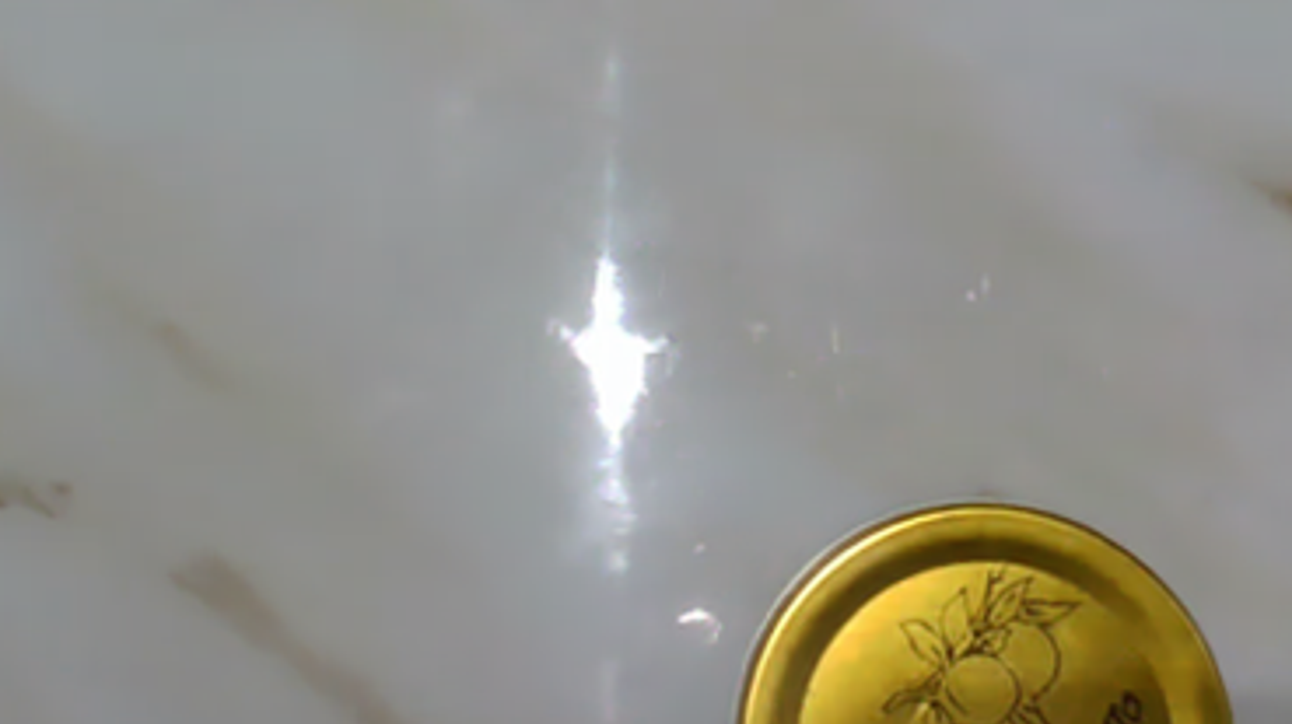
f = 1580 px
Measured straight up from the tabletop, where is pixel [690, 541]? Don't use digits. zero millimetres
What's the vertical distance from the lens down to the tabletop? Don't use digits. two hundred forty-one millimetres
